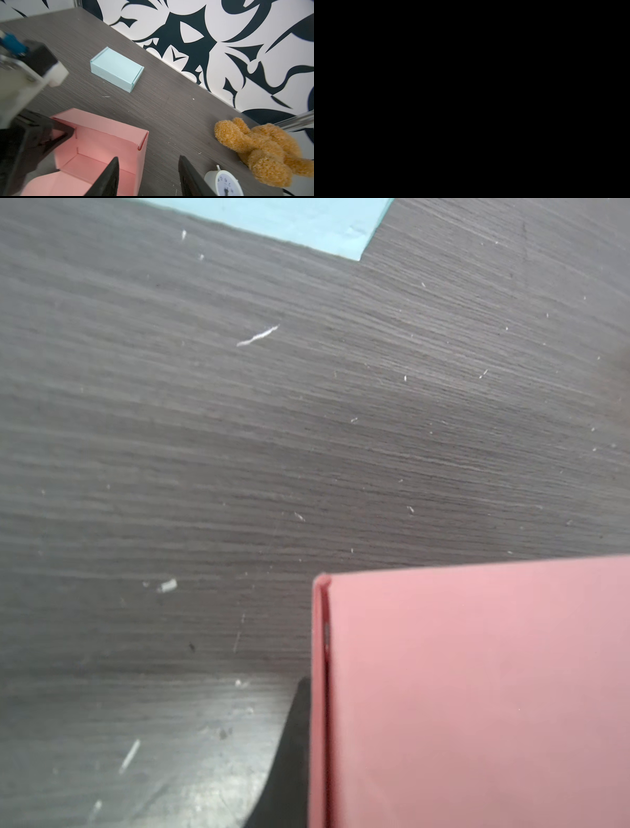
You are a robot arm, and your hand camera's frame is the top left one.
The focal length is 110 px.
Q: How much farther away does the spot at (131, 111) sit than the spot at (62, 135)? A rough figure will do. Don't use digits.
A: sixteen centimetres
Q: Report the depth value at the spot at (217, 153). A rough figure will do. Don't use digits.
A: thirty-seven centimetres
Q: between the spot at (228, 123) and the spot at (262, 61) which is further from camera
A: the spot at (262, 61)
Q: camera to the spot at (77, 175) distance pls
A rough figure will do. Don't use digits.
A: twenty centimetres
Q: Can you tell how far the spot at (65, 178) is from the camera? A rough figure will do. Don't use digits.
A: twenty centimetres
